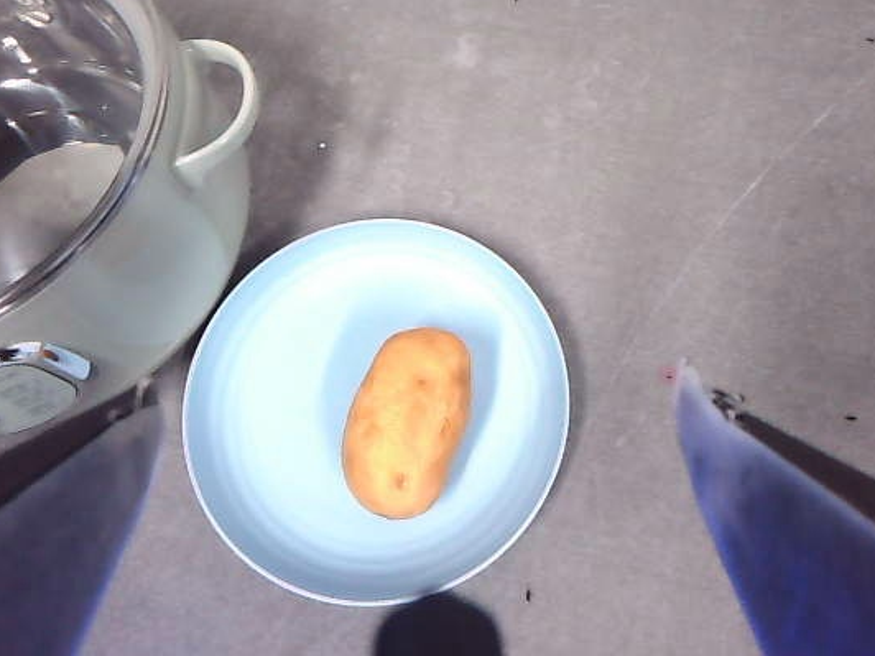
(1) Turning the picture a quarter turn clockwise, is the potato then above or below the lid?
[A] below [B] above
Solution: [A] below
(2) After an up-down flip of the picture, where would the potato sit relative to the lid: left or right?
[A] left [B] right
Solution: [B] right
